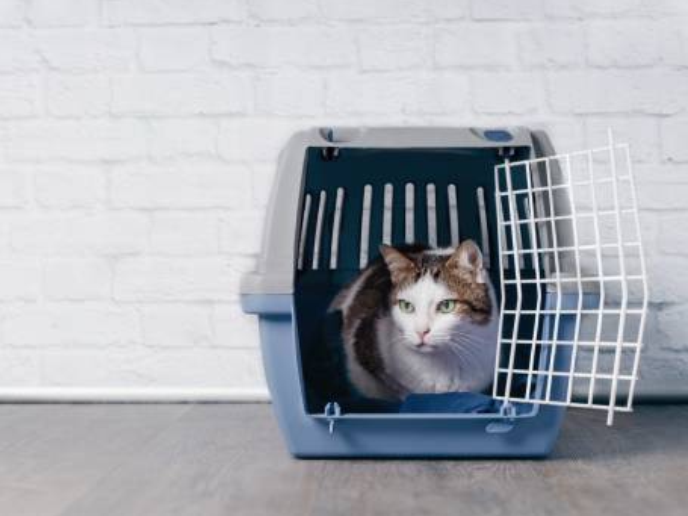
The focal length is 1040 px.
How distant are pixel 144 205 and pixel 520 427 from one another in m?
0.93

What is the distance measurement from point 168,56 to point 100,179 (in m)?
0.27

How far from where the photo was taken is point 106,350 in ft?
6.66

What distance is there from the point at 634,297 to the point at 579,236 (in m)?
0.15

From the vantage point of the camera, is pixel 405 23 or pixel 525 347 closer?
pixel 525 347

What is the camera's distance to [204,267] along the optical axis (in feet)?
6.62

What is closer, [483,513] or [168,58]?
[483,513]

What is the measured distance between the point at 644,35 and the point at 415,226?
59 cm

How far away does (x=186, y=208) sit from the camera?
202cm

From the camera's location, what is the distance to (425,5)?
6.60 feet

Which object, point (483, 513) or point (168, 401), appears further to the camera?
point (168, 401)

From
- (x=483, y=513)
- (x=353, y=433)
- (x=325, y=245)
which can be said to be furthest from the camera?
(x=325, y=245)

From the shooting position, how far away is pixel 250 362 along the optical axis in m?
2.03

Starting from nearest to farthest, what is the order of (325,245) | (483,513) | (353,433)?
(483,513), (353,433), (325,245)

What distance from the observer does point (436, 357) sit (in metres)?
1.54

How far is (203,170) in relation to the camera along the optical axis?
201cm

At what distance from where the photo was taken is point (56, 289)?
2.03m

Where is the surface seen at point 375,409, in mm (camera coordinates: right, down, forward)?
(48, 230, 1589)

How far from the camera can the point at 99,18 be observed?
202 centimetres

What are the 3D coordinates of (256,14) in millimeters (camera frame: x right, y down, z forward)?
(-170, -471, 2012)

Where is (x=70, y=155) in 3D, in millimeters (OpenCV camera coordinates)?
(-535, -201, 2020)

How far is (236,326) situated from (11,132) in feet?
1.92

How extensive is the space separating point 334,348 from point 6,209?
790 millimetres
